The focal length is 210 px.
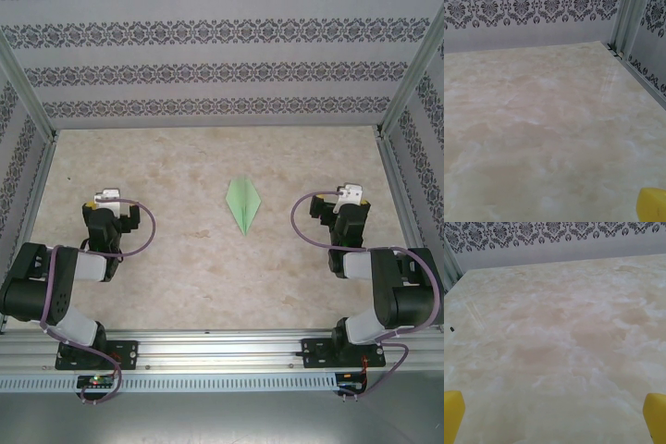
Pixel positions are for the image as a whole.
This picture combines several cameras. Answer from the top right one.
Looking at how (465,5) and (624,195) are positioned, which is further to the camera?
(465,5)

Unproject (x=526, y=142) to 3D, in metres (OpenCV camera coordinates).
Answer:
(-0.033, 0.036, 0.243)

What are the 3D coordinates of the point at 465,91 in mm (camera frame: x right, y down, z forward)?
(-131, -28, 302)

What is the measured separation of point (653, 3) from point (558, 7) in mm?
176

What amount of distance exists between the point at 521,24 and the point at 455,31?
0.416ft

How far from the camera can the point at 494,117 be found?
26.9 centimetres

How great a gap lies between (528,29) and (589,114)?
0.804ft

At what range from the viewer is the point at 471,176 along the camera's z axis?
203mm

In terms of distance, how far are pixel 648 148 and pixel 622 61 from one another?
213 mm

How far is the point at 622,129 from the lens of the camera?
0.276 metres

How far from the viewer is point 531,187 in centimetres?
20.2

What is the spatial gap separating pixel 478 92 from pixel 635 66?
35.1 cm

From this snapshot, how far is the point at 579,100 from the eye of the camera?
312mm

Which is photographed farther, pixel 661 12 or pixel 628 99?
pixel 661 12

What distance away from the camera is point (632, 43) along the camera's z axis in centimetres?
47.0

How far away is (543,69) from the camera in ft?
1.197

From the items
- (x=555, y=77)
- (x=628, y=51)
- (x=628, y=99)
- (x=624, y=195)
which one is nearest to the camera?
(x=624, y=195)

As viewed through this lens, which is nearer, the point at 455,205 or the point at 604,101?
the point at 455,205

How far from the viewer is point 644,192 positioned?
3.62 inches

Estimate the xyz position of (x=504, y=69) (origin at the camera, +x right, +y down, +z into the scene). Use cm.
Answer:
(-8.5, -6.9, 35.4)

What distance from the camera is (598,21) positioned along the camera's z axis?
0.477 m

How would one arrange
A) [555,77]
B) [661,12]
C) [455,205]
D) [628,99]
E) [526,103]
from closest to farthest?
[455,205] < [526,103] < [628,99] < [555,77] < [661,12]
